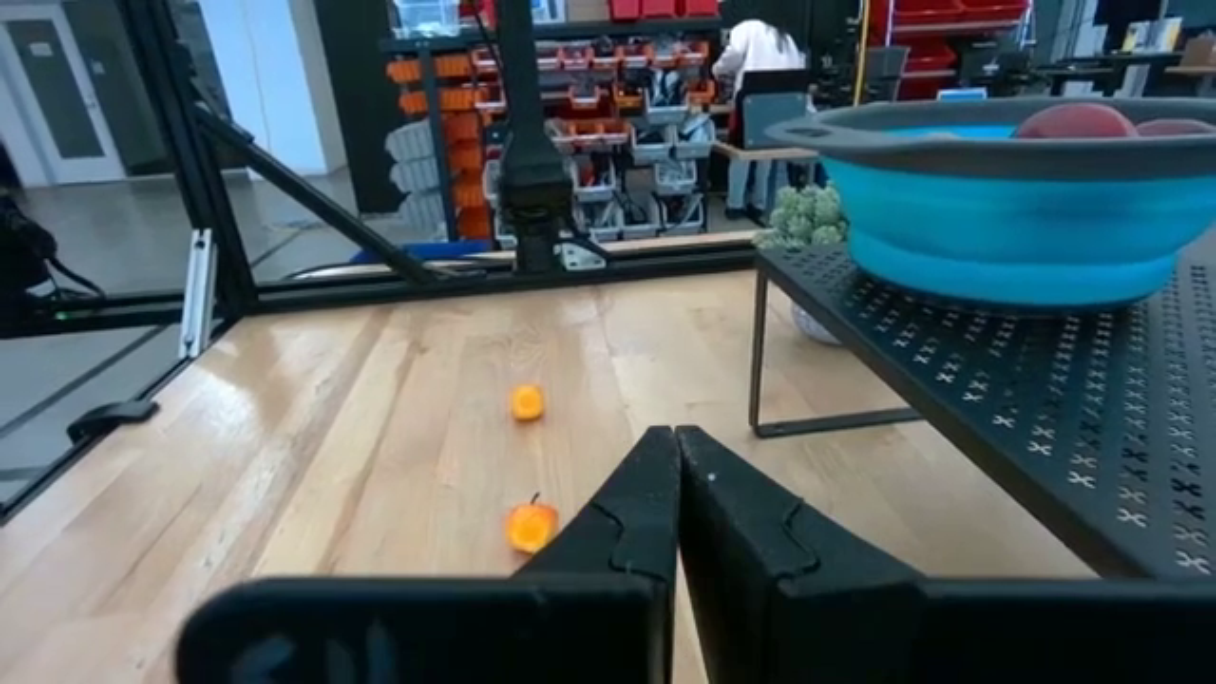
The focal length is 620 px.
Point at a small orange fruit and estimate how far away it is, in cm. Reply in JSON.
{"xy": [534, 515], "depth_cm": 34.9}
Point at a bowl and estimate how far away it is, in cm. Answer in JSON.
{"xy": [998, 219], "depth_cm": 24.4}
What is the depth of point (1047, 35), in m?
4.743
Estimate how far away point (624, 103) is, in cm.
233.3
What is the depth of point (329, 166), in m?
4.844
